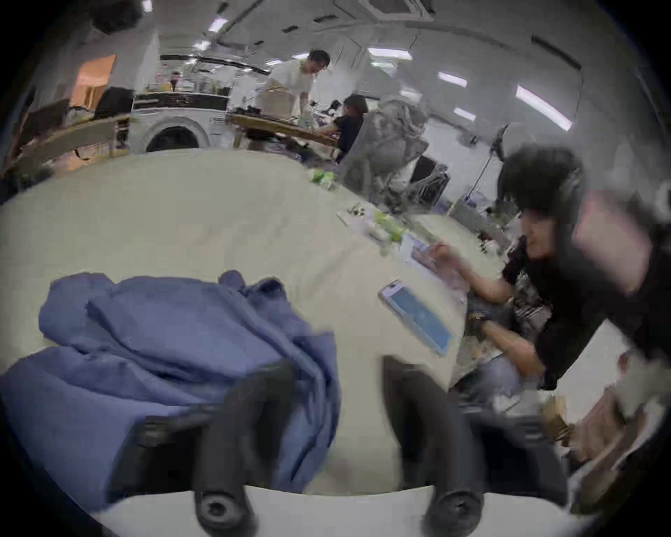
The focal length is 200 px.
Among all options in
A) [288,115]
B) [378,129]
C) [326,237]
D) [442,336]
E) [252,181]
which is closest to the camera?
[442,336]

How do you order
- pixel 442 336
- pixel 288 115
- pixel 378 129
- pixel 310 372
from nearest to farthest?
pixel 310 372, pixel 442 336, pixel 378 129, pixel 288 115

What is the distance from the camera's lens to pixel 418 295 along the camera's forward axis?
358 millimetres

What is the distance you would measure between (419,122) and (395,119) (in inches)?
6.23

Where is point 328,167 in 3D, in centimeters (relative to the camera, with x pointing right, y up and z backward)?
(-4.7, 67.1, -120.7)

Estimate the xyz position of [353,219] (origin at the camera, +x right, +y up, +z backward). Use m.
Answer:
(0.047, 0.131, -0.512)

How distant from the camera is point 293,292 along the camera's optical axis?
0.250 metres

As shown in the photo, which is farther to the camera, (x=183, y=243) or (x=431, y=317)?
(x=431, y=317)

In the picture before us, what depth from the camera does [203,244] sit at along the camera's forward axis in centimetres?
24.6

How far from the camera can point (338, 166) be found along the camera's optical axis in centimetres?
115.7

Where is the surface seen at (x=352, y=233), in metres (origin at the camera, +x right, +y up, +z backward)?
(0.038, 0.083, -0.455)

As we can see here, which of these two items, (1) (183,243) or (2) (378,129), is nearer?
(1) (183,243)

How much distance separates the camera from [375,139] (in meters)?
0.962

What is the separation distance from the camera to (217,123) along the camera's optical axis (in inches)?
32.37

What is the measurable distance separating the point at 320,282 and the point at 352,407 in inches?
6.73

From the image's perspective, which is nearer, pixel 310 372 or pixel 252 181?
pixel 310 372

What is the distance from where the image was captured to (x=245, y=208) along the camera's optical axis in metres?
0.365

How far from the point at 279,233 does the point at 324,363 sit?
9.52 inches

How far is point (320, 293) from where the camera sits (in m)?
0.267

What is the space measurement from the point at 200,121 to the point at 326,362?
1.307m

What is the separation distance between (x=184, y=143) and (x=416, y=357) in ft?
4.634

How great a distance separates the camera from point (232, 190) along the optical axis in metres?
0.409

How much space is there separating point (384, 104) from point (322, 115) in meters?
0.927
